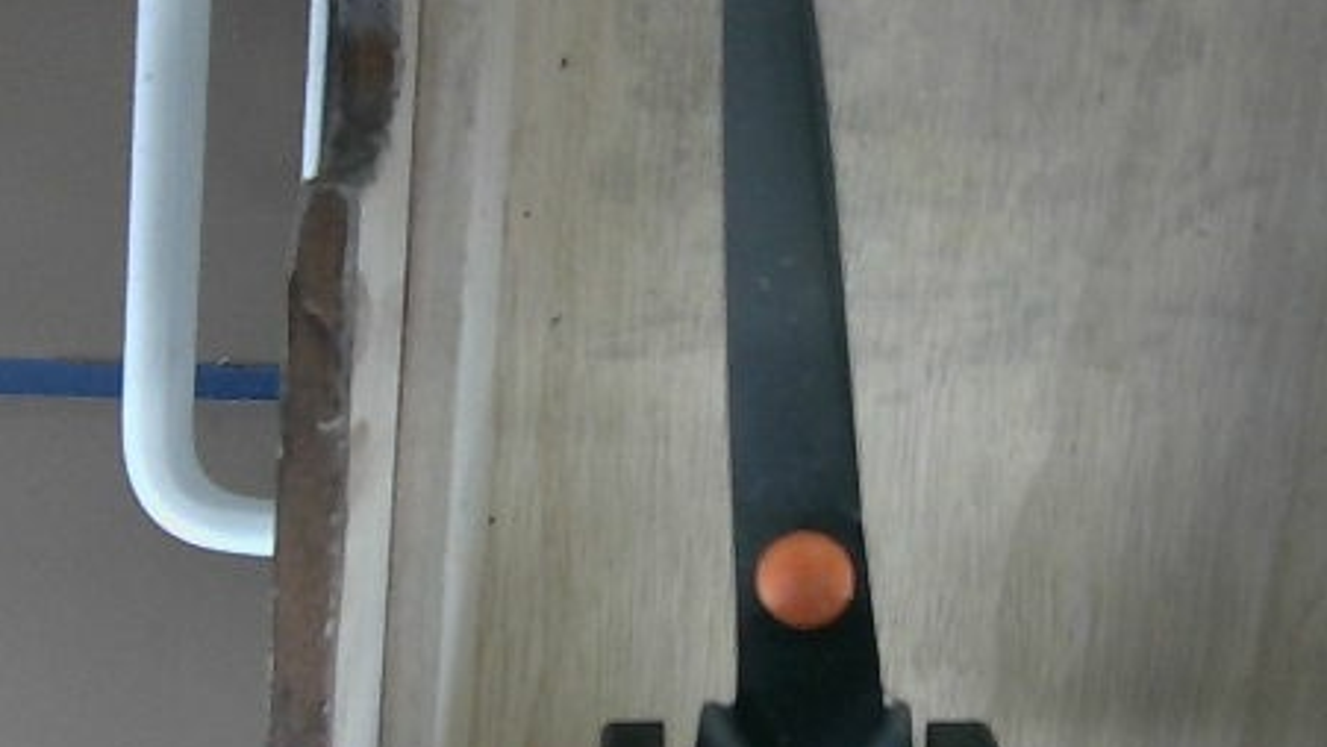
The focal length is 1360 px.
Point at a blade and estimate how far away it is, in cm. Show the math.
Pixel: (807, 677)
Edges: (727, 276), (838, 272)
Size in pixels = √((838 − 727)² + (276 − 272)²) = 111 px
Real size ≈ 1.2 cm
Distance from the camera = focal length × real size / size in pixels = 1360 × 1.2 / 111 = 14.7 cm
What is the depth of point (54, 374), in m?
0.36
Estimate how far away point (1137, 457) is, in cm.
25.0
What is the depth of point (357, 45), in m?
0.20
